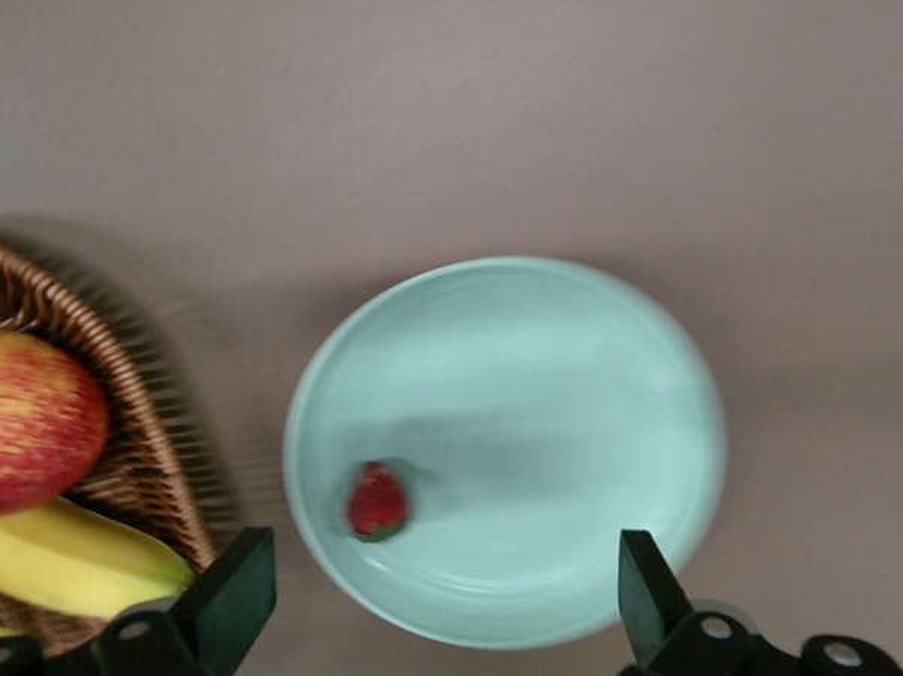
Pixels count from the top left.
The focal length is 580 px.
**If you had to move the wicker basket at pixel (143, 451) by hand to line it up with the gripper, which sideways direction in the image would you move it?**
right

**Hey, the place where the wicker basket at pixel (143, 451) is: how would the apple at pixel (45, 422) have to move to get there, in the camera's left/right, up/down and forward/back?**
1.2 cm right, 2.1 cm down, 4.4 cm forward

